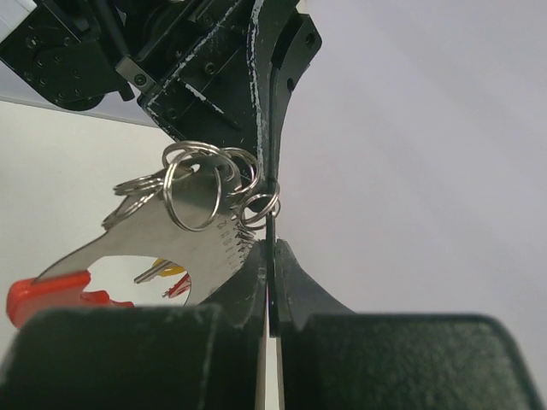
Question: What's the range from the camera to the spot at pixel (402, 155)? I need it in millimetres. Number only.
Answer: 700

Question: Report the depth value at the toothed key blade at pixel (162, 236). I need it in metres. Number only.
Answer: 0.135

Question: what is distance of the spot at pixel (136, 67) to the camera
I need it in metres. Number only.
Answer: 0.167

